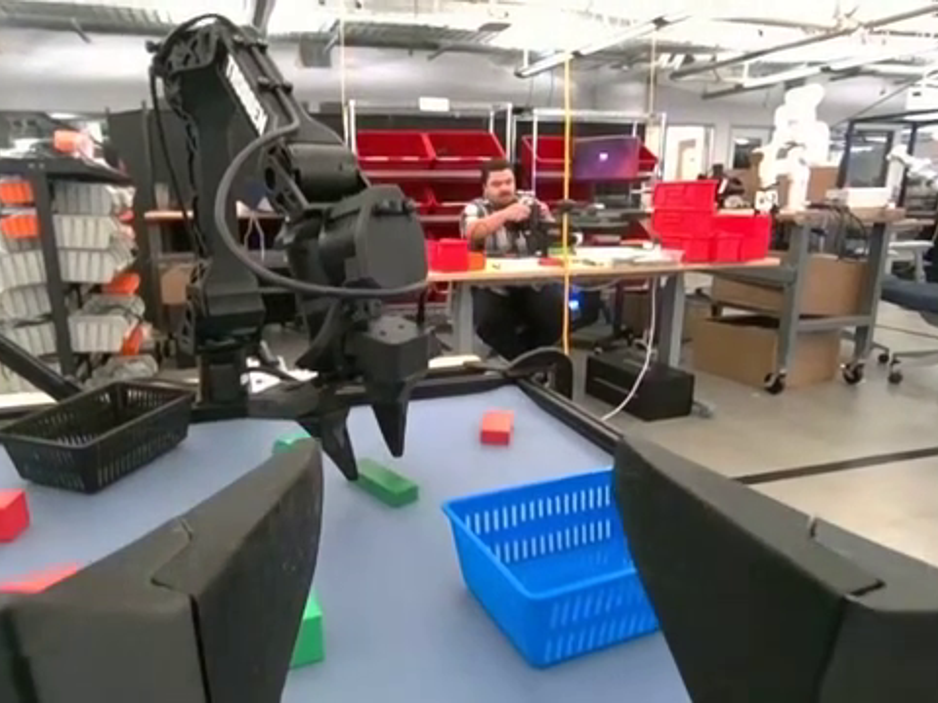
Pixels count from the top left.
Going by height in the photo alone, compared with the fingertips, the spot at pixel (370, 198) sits higher.
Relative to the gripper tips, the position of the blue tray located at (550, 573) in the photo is lower.
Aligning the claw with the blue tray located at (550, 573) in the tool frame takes 8.3 centimetres to the right and 22.7 centimetres down.
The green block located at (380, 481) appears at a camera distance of 53.0 centimetres.
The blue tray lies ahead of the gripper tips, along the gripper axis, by 24.5 centimetres.
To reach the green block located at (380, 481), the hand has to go left.
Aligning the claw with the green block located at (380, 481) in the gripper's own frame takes 3.5 centimetres to the left and 23.0 centimetres down.
